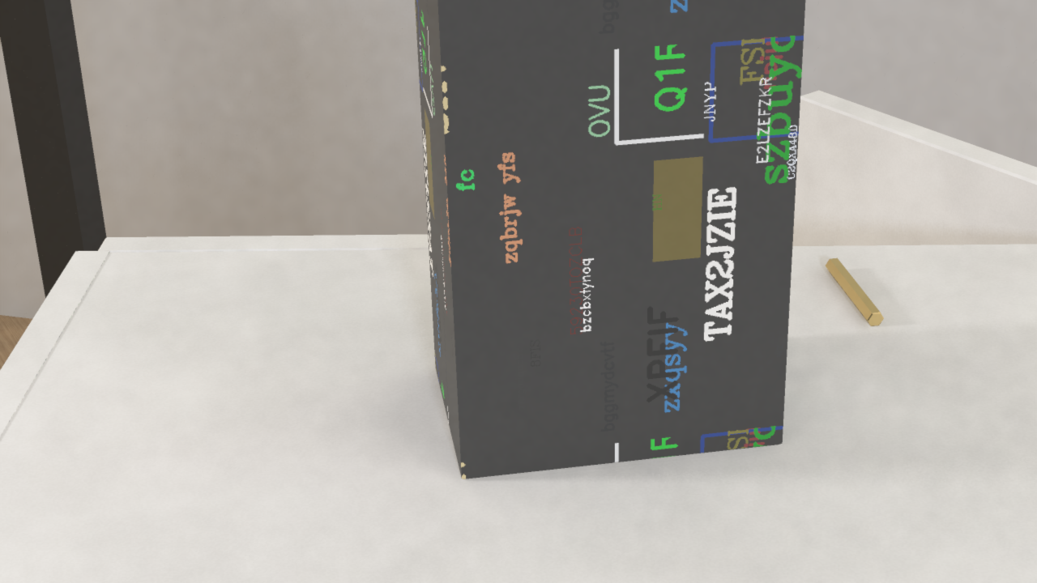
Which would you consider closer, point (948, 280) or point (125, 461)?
point (125, 461)

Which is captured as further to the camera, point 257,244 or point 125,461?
point 257,244

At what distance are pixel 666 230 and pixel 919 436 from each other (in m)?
0.109

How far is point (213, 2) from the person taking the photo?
3.404 metres

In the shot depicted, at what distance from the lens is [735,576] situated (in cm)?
44.5

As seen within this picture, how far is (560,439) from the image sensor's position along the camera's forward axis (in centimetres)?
48.9

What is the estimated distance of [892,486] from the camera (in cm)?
48.2

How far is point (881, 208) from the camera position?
2.462ft

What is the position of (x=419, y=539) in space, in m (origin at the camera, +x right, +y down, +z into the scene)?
(-0.028, 0.069, 0.465)

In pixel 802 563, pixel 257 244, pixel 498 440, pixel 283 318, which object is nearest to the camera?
pixel 802 563

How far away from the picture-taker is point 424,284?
0.607 m

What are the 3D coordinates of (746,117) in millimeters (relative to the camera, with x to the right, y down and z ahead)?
(62, -47, 453)

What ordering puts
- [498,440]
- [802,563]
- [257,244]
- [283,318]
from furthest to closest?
[257,244] > [283,318] > [498,440] > [802,563]

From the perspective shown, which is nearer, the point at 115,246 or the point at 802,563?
the point at 802,563

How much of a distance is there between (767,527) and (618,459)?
0.173ft

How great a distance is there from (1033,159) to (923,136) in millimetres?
2483

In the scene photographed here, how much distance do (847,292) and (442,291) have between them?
0.546 feet

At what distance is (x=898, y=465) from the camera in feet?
1.612

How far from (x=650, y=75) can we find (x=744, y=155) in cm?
3.7

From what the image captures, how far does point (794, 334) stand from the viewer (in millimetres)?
566

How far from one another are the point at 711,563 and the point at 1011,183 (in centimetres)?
30.4

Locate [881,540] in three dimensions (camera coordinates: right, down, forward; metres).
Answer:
(0.100, 0.069, 0.458)

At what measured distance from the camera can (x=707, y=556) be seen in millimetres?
454
